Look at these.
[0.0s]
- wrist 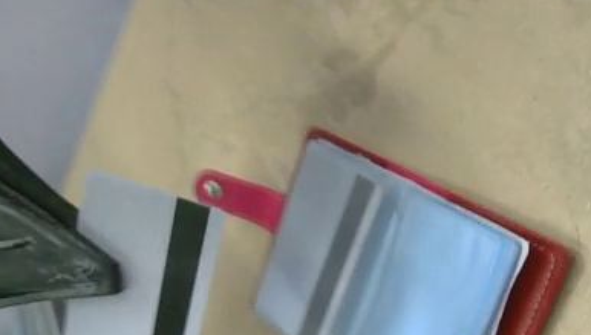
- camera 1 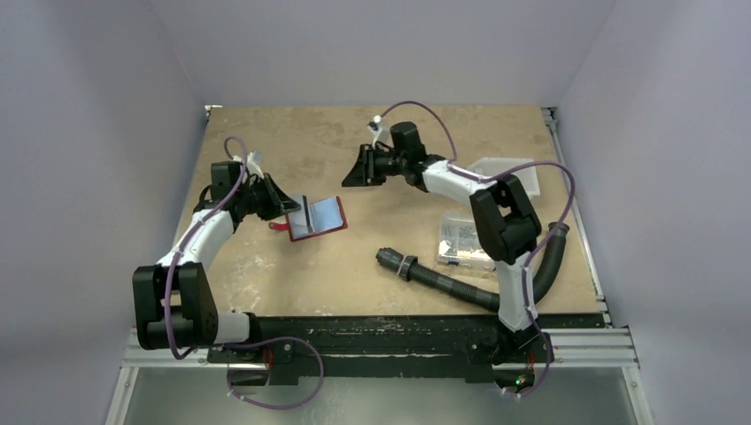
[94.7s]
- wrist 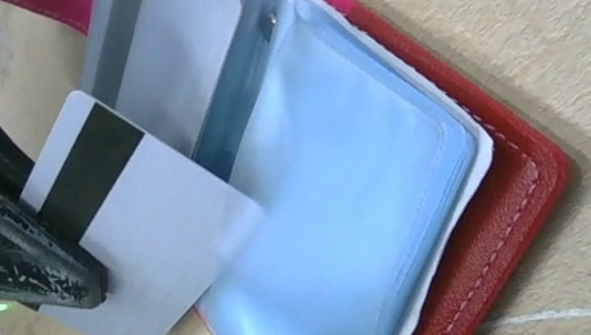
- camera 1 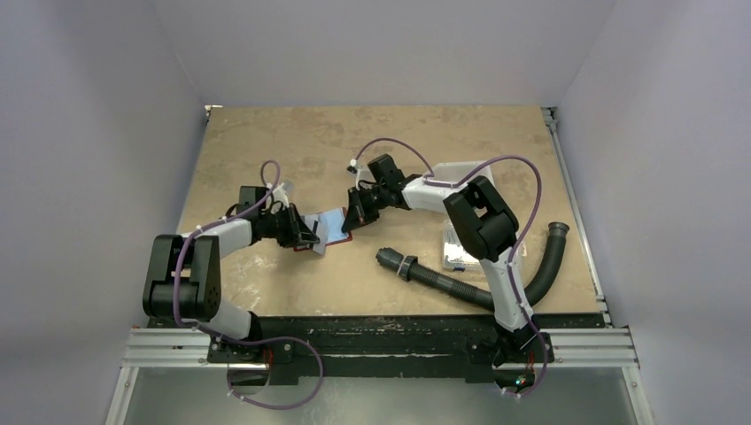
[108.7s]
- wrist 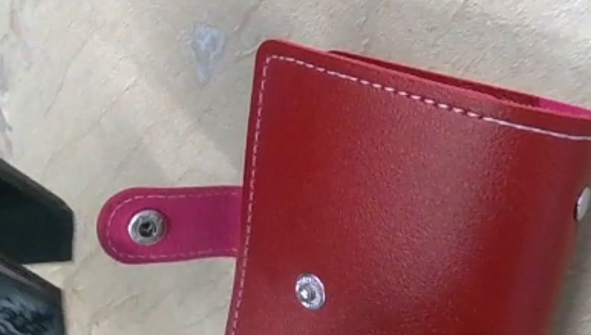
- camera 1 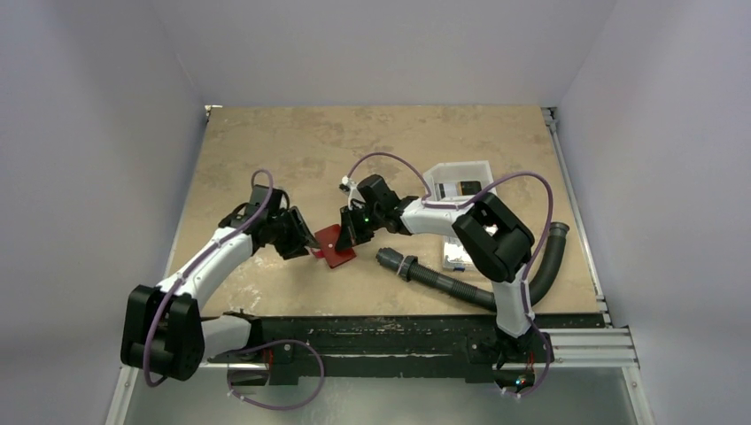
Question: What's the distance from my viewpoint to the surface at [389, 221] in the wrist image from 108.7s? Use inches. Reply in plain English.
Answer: The camera is 5.3 inches from the surface at [389, 221] in the wrist image from 108.7s.

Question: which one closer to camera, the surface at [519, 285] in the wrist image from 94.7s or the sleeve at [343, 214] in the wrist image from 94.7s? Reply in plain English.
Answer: Should be the surface at [519, 285] in the wrist image from 94.7s.

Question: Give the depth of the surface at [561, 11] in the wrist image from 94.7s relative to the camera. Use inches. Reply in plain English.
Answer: Approximately 4.3 inches.

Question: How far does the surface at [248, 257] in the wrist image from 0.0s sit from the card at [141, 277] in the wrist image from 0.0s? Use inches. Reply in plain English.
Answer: About 5.1 inches apart.

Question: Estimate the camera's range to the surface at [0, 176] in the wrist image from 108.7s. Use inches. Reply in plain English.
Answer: About 6.3 inches from the camera.

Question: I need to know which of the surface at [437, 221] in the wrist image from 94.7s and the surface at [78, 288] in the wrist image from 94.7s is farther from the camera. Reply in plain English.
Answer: The more distant is the surface at [78, 288] in the wrist image from 94.7s.

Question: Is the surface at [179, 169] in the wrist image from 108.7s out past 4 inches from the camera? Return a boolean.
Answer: true

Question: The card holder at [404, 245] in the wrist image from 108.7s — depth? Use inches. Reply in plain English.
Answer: Its depth is about 5.2 inches.

